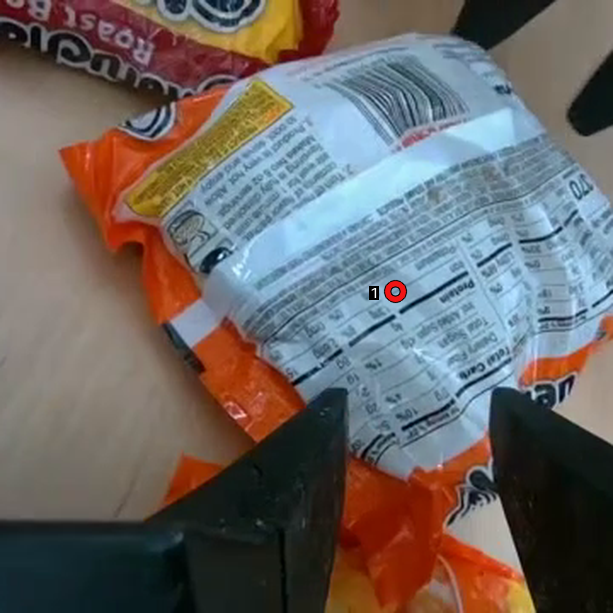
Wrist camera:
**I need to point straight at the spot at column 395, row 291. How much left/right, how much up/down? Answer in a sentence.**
Pointing the fingers straight at the spot at column 395, row 291 calls for a shift of 0.4 centimeters left and 2.1 centimeters up.

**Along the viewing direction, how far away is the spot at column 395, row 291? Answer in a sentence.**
The distance from the camera to the spot at column 395, row 291 comes out to 11.2 centimeters.

